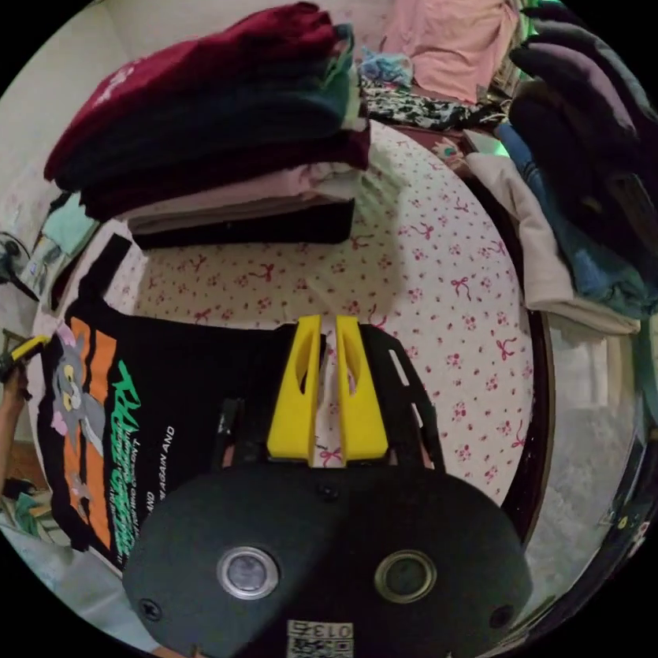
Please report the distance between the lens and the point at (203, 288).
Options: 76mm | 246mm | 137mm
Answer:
246mm
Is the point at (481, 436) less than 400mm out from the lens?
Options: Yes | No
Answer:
Yes
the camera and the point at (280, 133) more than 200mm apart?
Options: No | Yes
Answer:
No
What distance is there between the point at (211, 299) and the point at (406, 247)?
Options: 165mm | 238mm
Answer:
238mm
